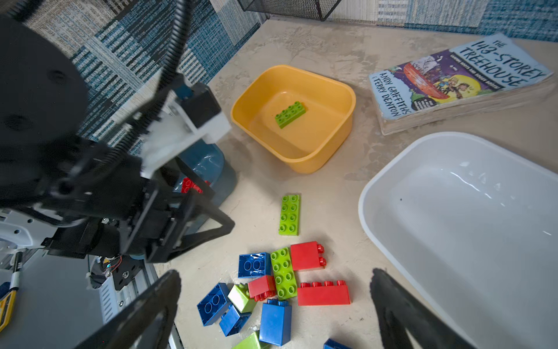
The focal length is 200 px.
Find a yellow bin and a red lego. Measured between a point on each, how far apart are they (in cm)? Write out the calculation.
Yellow bin: at (311, 138), depth ≈ 40.0 cm
Red lego: at (316, 295), depth ≈ 25.3 cm
Difference across the image ≈ 21.3 cm
Depth difference = 40.0 - 25.3 = 14.7 cm
Straight-line distance = √(difference across the image² + depth difference²) = √(21.3² + 14.7²) = 25.9 cm
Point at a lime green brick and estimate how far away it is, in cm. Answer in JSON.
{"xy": [285, 281], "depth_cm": 29.3}
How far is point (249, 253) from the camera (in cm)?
31.7
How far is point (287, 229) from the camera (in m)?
0.329
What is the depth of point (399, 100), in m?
0.327
